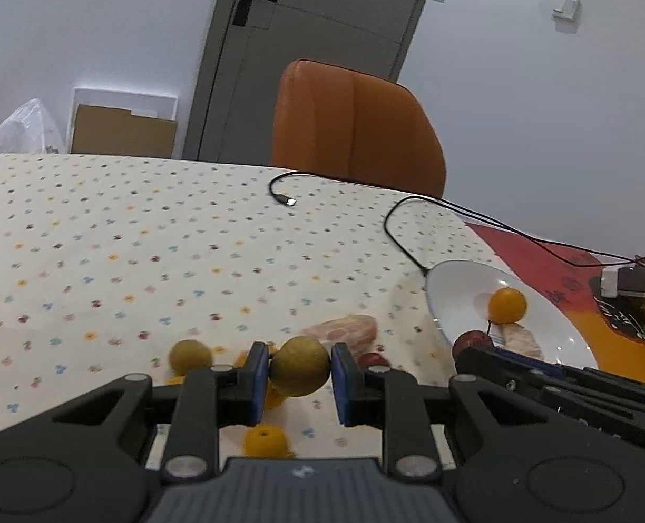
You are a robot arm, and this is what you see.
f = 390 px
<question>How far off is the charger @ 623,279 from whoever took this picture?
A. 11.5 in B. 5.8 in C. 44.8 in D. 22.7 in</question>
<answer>D. 22.7 in</answer>
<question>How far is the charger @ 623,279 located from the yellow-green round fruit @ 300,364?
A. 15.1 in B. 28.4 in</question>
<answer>B. 28.4 in</answer>
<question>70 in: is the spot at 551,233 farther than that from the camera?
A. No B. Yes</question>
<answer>A. No</answer>
